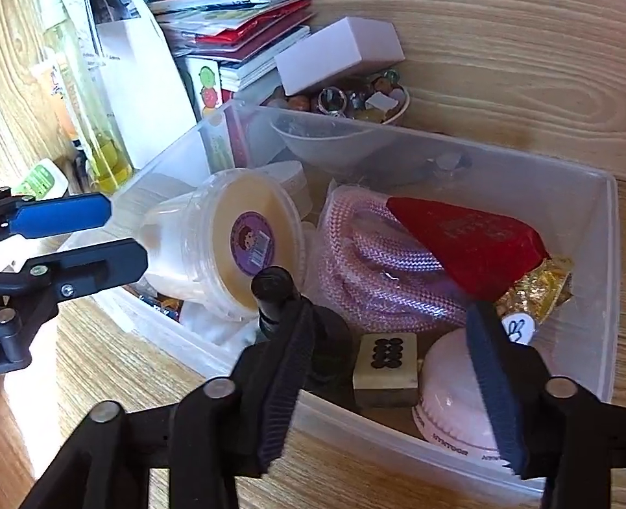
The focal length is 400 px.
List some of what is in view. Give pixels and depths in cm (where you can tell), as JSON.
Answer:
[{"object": "white box", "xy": [338, 54], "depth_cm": 24.7}, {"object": "mahjong tile", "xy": [387, 362], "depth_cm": 15.2}, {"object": "white tub", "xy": [237, 241], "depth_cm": 17.0}, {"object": "red pouch", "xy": [470, 241], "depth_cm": 17.0}, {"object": "pink round case", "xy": [451, 397], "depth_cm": 13.6}, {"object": "clear plastic bin", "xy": [610, 275]}]

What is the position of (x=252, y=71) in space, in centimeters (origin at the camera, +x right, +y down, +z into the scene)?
(-4.9, -13.3, 27.4)

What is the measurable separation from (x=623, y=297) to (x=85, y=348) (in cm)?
35.3

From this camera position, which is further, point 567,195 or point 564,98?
point 564,98

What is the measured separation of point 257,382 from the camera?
3.36 inches

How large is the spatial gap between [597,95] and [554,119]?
0.138 feet

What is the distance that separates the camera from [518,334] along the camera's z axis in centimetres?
13.7

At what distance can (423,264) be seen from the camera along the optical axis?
17.2 centimetres

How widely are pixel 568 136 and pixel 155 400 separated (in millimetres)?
348

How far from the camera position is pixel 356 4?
0.281 meters

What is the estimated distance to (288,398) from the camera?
3.52 inches

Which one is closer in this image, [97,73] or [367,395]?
[367,395]

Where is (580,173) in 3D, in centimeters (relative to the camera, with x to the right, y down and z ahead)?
(13.6, -4.0, 16.9)

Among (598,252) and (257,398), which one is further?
(598,252)

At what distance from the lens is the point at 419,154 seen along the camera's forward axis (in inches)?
8.70

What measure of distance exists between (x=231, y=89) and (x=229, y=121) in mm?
24

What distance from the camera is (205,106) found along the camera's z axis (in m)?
0.294

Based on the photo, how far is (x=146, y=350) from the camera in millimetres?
237
